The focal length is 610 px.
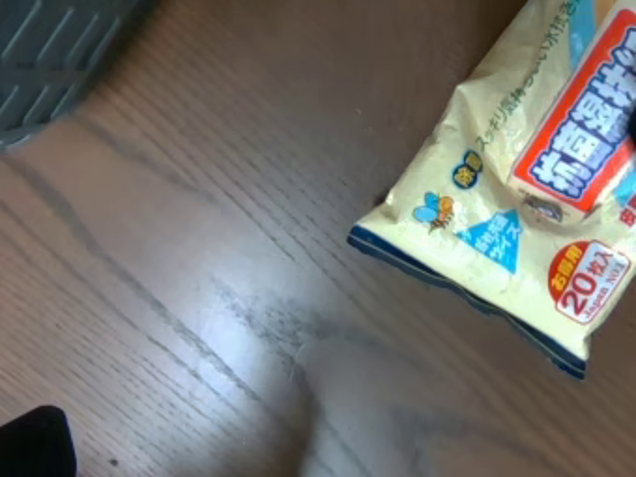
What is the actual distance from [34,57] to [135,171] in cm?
10.2

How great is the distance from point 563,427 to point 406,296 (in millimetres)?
112

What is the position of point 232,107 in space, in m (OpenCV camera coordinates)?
(-0.043, -0.068, 0.317)

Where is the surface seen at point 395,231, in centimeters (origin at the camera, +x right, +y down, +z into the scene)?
(3.7, -0.4, 28.4)

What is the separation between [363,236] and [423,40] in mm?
102

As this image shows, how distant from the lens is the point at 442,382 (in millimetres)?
328

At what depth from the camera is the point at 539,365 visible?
0.318m

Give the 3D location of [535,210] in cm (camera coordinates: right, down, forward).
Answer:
(10.0, -1.3, 27.3)

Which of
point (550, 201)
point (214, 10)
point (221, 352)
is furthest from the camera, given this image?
point (221, 352)

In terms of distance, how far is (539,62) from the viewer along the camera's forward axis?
25.5 cm

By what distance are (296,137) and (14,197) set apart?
162mm

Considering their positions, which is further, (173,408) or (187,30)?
(173,408)

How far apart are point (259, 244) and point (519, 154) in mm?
142

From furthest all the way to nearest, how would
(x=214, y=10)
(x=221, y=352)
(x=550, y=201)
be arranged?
(x=221, y=352), (x=214, y=10), (x=550, y=201)

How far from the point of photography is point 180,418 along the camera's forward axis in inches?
14.00

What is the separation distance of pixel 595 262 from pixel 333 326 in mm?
138

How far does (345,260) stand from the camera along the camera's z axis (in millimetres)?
323

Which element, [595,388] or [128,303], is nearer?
[595,388]

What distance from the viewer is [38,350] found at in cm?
36.1

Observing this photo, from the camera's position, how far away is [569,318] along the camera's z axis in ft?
0.920

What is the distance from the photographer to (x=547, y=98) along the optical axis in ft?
0.844

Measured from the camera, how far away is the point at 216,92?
1.039ft

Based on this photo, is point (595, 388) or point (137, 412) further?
point (137, 412)
